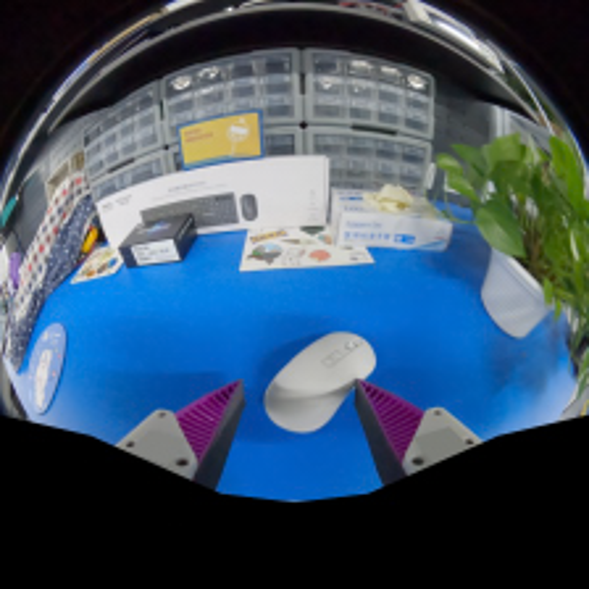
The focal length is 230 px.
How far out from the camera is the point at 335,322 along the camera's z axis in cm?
26.5

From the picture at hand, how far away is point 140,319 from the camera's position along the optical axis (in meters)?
0.274

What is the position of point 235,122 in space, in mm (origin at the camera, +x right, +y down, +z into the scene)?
(-98, -281, 288)

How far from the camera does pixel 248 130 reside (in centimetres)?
30.0

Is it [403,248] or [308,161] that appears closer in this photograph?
[308,161]

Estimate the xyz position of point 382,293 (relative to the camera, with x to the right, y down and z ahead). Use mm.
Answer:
(118, -1, 296)

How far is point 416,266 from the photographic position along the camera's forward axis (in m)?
0.337

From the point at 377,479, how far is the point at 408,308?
0.212 m

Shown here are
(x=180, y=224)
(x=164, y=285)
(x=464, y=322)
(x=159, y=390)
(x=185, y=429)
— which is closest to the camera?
(x=185, y=429)

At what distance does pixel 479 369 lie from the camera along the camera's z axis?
19.7 cm

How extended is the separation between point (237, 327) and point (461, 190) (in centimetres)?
30.7

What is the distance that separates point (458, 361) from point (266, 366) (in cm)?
22.2

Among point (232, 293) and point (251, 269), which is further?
point (251, 269)

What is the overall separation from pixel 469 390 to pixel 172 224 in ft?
1.702

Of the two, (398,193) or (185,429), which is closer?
(185,429)

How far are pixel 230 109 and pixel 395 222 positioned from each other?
372 millimetres

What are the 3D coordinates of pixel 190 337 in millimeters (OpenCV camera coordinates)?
(-125, 53, 253)

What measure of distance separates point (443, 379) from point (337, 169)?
0.413 metres

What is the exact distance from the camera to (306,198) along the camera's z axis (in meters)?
0.391

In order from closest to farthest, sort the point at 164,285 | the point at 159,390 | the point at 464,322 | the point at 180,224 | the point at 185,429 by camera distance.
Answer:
the point at 185,429, the point at 159,390, the point at 464,322, the point at 164,285, the point at 180,224

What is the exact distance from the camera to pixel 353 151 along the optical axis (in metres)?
0.384

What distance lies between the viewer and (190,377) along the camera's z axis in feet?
0.707

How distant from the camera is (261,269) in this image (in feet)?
1.121
